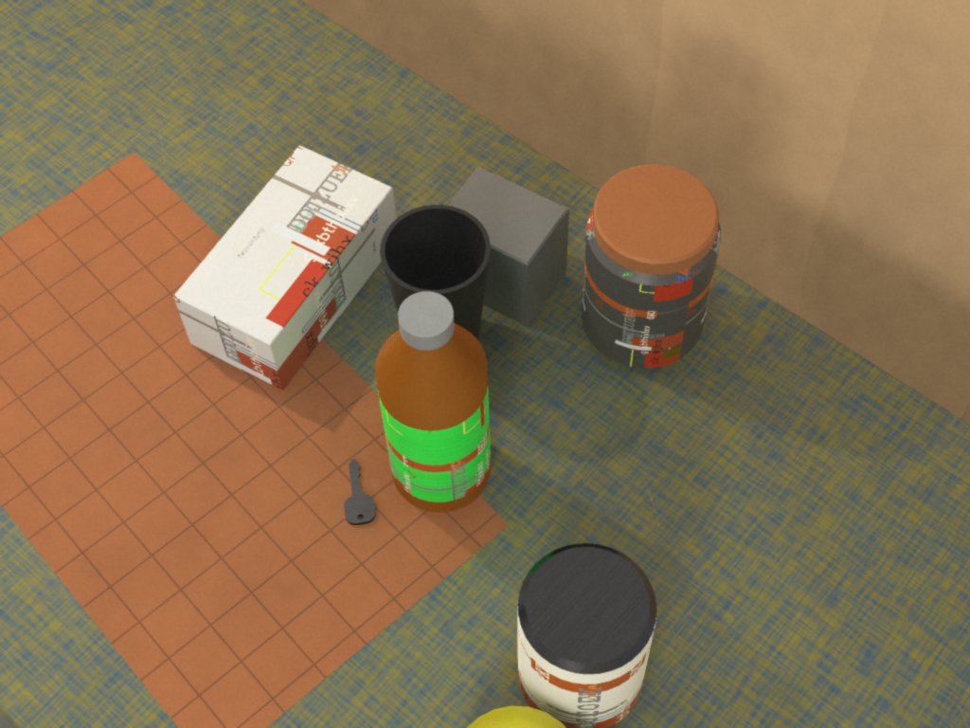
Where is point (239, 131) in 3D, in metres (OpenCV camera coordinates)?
(-0.186, -0.176, 1.076)

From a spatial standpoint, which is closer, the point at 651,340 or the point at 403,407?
the point at 403,407

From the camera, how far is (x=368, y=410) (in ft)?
3.101

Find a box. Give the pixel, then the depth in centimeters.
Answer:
(287,267), 93.5 centimeters

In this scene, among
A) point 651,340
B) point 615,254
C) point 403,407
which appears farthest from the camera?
point 651,340

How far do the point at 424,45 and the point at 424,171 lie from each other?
39.8 cm

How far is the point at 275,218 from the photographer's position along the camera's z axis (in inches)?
37.68

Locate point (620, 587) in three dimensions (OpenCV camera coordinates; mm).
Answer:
(73, 119, 758)

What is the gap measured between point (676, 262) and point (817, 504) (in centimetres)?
18.4

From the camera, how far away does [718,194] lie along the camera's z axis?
1250 millimetres

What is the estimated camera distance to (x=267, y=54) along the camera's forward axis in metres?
1.118

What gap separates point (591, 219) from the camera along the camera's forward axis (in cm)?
89.5

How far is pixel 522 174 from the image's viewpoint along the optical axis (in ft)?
3.439

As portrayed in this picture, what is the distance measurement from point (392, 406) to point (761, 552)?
256mm

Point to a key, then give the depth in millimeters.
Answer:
(358, 500), 907 millimeters

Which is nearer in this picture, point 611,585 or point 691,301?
point 611,585

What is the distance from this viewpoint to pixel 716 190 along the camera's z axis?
4.091ft

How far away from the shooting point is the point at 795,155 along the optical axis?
1.144m

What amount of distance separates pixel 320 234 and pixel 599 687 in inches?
14.36
